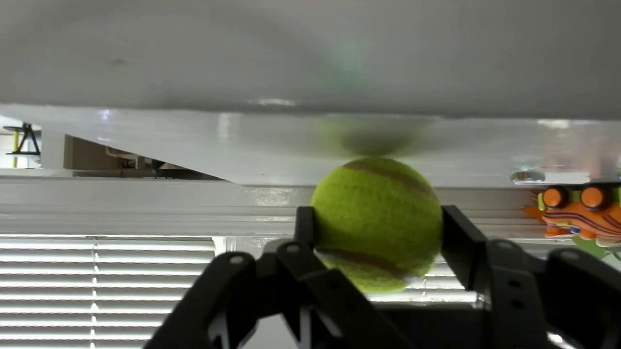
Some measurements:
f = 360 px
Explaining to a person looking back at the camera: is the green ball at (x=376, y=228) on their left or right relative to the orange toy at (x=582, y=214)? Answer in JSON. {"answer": "right"}
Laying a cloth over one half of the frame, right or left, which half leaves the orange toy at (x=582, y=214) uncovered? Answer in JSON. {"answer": "left"}
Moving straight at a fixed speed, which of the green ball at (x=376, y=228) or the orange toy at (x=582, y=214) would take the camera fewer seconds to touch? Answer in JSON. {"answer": "the green ball"}
